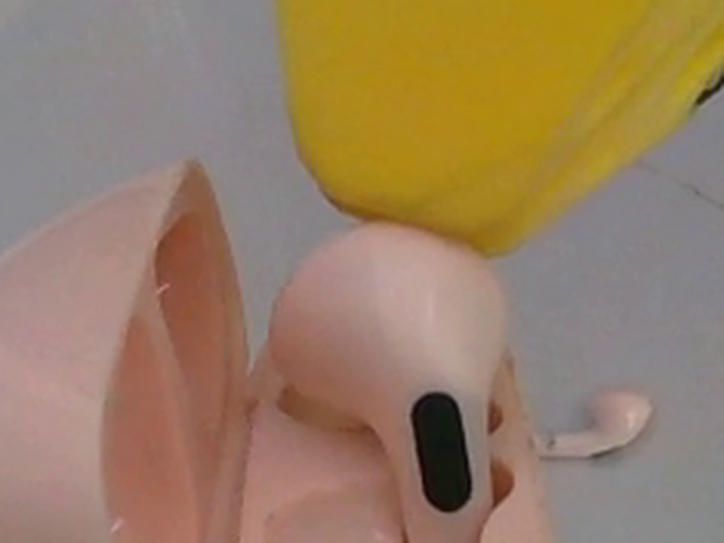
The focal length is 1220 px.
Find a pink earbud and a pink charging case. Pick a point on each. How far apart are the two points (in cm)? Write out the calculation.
Pink earbud: at (386, 331), depth ≈ 7.7 cm
Pink charging case: at (134, 501), depth ≈ 6.6 cm
Gap in the image plane ≈ 1.6 cm
Depth gap = 7.7 - 6.6 = 1.1 cm
Distance = √(gap in the image plane² + depth gap²) = √(1.6² + 1.1²) = 1.9 cm
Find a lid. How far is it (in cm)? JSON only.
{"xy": [78, 424], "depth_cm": 6.2}
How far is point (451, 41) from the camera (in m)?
0.071
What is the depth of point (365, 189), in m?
0.078
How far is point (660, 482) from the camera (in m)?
0.280
